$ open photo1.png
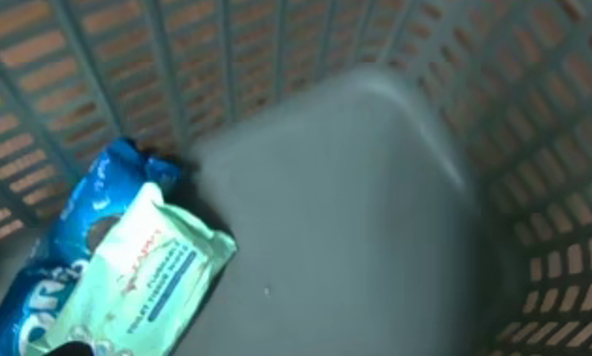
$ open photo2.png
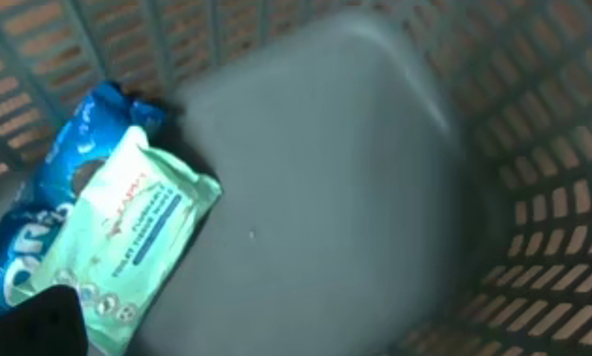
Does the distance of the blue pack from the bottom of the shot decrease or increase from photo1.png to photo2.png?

increase

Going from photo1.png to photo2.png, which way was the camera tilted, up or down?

down

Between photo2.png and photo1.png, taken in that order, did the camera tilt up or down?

up

